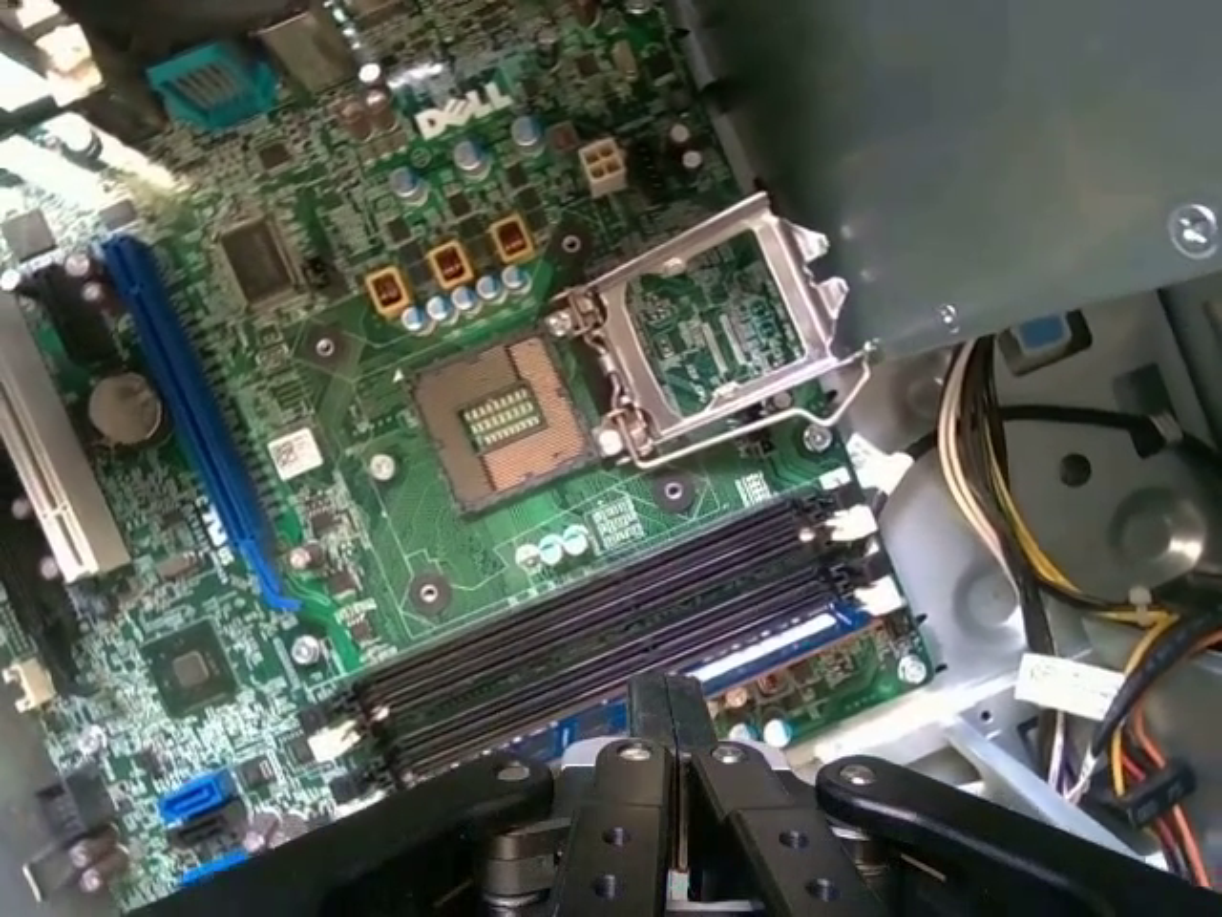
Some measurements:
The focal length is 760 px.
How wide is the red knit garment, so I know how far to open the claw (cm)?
I can't spot any red knit garment.
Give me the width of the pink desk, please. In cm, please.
The camera can't see the pink desk from here.
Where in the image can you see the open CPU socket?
(501, 423)
